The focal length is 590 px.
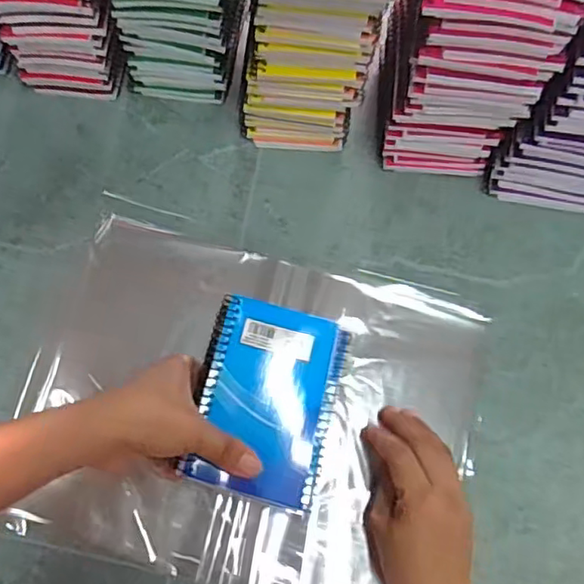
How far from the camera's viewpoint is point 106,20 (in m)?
0.492

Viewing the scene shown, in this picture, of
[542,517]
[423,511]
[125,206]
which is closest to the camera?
[423,511]

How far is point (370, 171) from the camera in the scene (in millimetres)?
552

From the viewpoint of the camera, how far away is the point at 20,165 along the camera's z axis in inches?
20.88

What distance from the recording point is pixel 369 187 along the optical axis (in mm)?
544

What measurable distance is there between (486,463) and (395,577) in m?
0.115

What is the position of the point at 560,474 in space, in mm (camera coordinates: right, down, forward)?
(196, 135, 476)

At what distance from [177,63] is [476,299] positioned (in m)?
0.343

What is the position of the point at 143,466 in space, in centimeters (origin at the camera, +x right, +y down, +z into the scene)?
(-11.8, 13.6, 45.4)

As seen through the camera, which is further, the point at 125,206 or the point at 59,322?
the point at 125,206

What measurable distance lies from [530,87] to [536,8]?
74 mm

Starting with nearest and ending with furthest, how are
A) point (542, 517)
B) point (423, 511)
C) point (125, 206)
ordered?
point (423, 511), point (542, 517), point (125, 206)

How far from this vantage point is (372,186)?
544 mm

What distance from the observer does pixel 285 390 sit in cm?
41.7

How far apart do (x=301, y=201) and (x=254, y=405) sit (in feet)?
0.680

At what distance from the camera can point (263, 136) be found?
0.552m

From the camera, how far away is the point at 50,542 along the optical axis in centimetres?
42.5

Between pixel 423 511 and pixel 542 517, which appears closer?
pixel 423 511

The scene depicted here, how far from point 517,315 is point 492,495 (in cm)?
14.5

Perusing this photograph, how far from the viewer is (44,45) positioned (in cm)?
51.0

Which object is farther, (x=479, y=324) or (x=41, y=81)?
(x=41, y=81)

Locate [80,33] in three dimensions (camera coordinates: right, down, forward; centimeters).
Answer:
(-19.0, -23.1, 50.0)

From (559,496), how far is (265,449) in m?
0.228
